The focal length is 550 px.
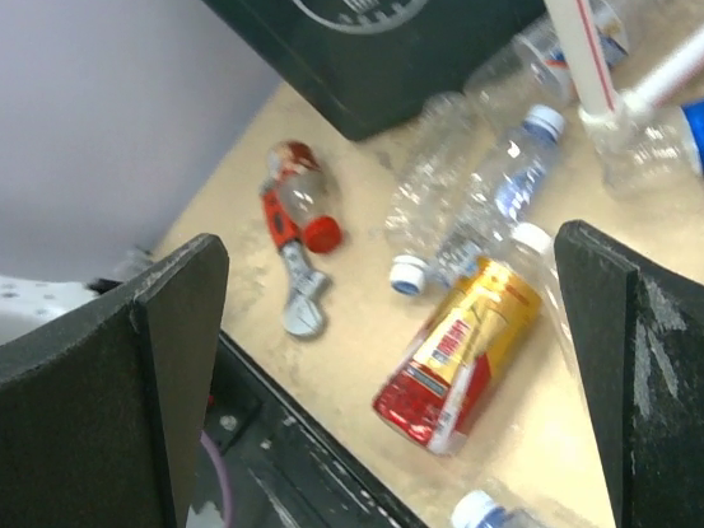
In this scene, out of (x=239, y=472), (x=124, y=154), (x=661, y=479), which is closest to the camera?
(x=661, y=479)

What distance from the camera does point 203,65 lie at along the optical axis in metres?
0.765

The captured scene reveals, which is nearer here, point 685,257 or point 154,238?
point 685,257

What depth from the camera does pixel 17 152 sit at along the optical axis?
2.173 ft

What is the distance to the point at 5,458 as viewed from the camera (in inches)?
2.63

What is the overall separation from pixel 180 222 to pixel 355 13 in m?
0.442

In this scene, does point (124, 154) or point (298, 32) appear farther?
point (124, 154)

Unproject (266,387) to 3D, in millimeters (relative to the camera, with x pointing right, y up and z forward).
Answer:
(-84, -123, 553)

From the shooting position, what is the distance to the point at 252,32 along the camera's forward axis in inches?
18.18

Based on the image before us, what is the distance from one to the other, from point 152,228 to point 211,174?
113 mm

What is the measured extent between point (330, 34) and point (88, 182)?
0.411 m

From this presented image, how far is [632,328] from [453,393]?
298 mm

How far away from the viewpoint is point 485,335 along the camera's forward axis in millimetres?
390

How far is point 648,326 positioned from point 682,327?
1.1cm

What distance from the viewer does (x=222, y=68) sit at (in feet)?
2.560

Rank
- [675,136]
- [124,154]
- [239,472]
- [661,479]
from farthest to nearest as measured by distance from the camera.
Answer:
1. [124,154]
2. [239,472]
3. [675,136]
4. [661,479]

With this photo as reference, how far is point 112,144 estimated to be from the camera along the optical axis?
2.364 ft

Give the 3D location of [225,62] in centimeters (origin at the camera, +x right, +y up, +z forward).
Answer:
(-17.5, 28.0, 78.2)

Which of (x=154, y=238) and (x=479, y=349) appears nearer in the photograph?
(x=479, y=349)

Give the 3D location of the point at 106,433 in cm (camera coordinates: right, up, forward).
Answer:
(-3.9, -2.7, 8.9)

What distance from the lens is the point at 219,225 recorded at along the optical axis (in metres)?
0.731

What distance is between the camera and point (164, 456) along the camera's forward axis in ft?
0.356

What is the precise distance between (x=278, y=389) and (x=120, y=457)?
460 mm
